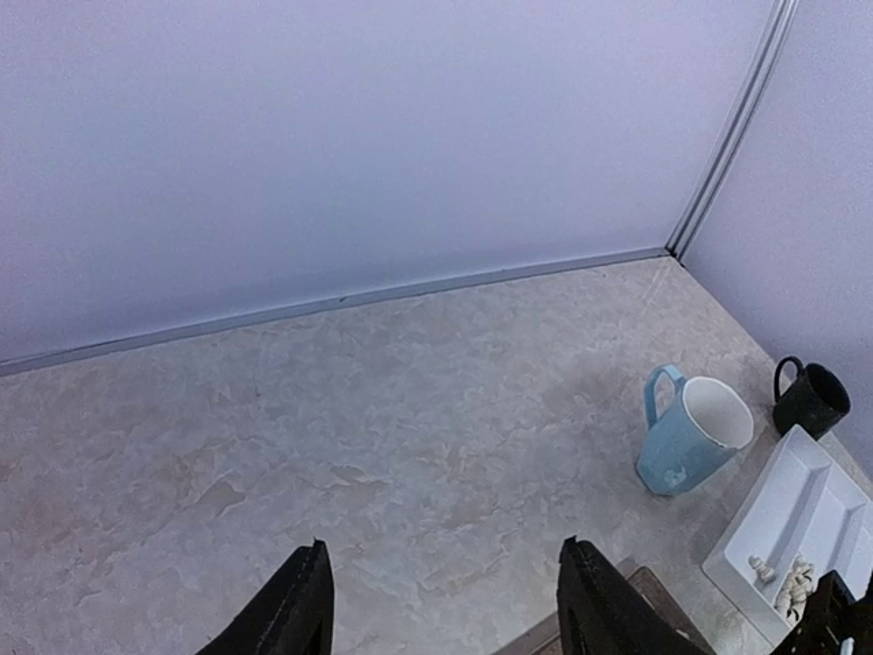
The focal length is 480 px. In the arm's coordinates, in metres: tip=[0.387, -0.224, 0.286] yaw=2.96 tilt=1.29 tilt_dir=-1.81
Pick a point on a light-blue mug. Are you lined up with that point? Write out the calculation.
Light-blue mug: at (696, 433)
Where the gripper would land if it went straight down: below the image
Offset right in the image ~ 0.255 m
Offset up in the image ~ 0.172 m
Image right, in the arm's axes = (cos(yaw), sin(yaw)) = (cos(2.96), sin(2.96)) = (-0.984, 0.181)
Image up, in the arm's axes = (-sin(yaw), cos(yaw)) = (-0.181, -0.984)
Move = offset right * image right + offset up * image up = 0.255 * (-0.984, 0.181) + 0.172 * (-0.181, -0.984) = (-0.282, -0.123) m
Goal = tip + move = (0.387, -0.224) + (-0.282, -0.123) = (0.105, -0.347) m
Distance to move = sqrt((-0.282)**2 + (-0.123)**2) = 0.308 m
Lined up (within 0.02 m)? 0.308 >= 0.02, so no
